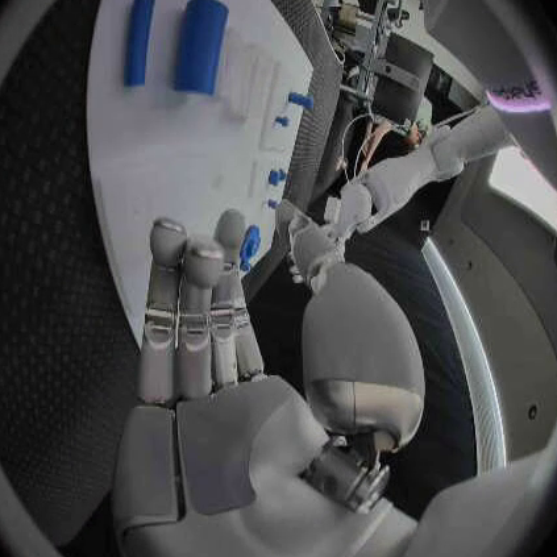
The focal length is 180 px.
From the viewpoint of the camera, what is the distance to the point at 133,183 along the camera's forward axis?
3.98 inches

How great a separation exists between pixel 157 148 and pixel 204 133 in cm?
5.5

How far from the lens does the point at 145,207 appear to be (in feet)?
0.391

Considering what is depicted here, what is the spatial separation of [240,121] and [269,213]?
216mm

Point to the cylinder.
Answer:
(200, 46)

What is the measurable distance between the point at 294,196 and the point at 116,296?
49.8 cm

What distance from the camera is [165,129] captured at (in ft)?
0.347

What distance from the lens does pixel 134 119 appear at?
3.11 inches

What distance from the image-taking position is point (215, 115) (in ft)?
0.472

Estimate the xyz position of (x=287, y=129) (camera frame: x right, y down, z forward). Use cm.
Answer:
(2.0, -22.8, 29.4)

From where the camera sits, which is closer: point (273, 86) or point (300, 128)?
point (273, 86)

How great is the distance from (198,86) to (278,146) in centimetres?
22.6

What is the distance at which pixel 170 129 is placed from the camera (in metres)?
0.110

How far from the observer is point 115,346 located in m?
0.137

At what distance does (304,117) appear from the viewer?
351 mm

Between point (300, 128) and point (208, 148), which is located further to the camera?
point (300, 128)

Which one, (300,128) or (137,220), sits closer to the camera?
(137,220)

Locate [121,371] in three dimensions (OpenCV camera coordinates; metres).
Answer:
(-0.192, 0.095, 0.154)
